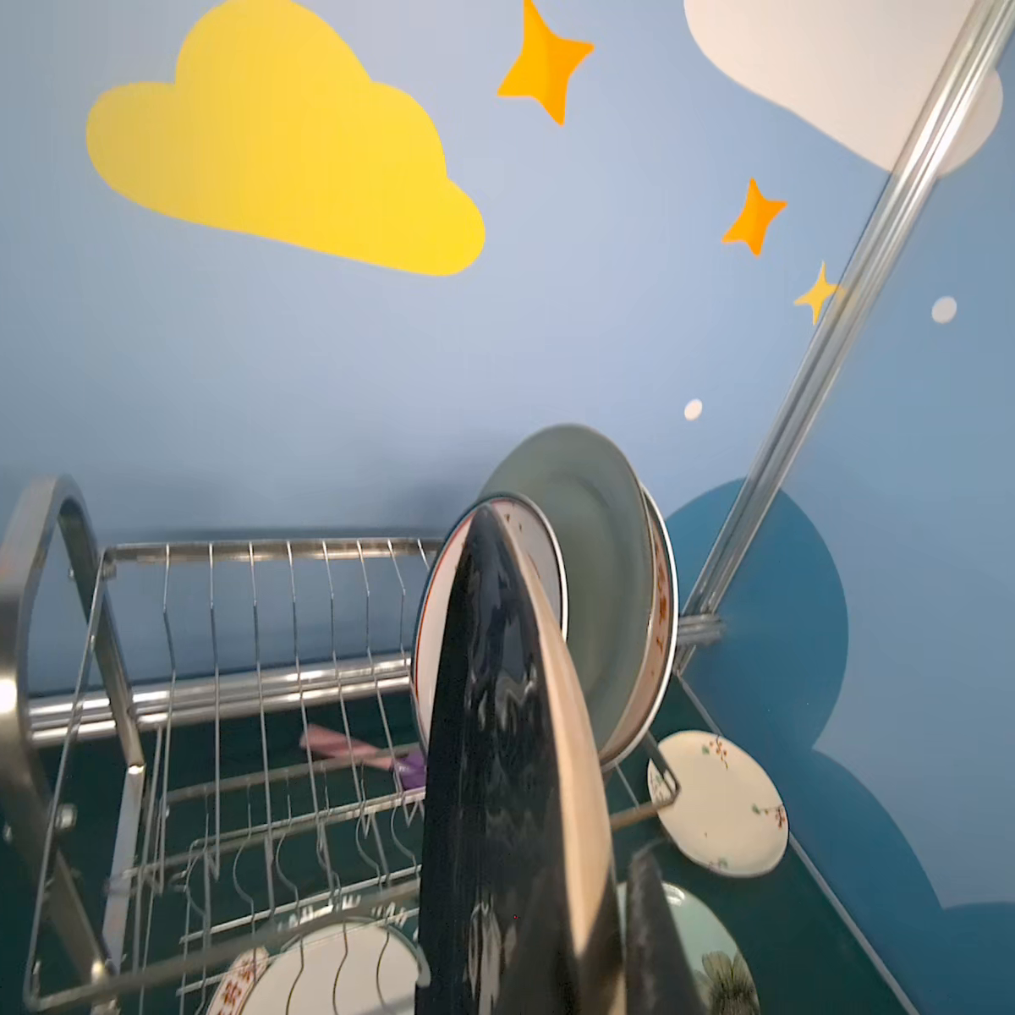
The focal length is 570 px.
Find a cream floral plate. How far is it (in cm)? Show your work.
Location: (726, 822)
Edges: (723, 873), (724, 738)
Size in the image = √((724 − 723)² + (873 − 738)²) = 135 px
Real size ≈ 17.6 cm
Distance from the camera = focal length × real size ÷ size in the image = 570 × 17.6 ÷ 135 = 74.3 cm
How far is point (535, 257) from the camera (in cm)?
50.3
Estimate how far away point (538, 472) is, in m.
0.393
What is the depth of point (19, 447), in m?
0.417
